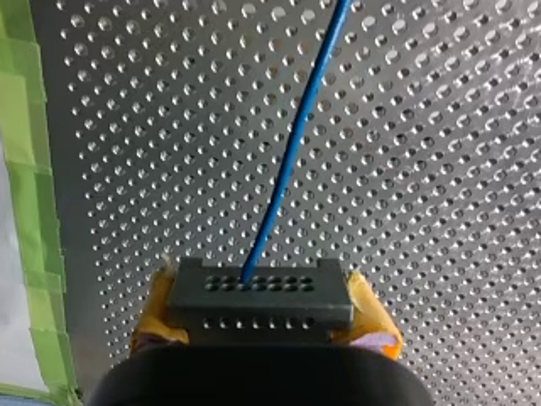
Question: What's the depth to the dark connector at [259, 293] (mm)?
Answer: 116 mm, roughly.

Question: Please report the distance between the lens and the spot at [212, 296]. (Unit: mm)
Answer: That's 115 mm.

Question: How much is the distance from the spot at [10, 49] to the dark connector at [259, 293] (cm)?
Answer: About 34.7 cm.

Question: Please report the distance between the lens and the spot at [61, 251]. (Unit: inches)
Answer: Maybe 19.1 in.

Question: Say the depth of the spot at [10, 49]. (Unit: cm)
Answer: I'd estimate 37.5 cm.

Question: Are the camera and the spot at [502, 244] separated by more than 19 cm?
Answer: yes

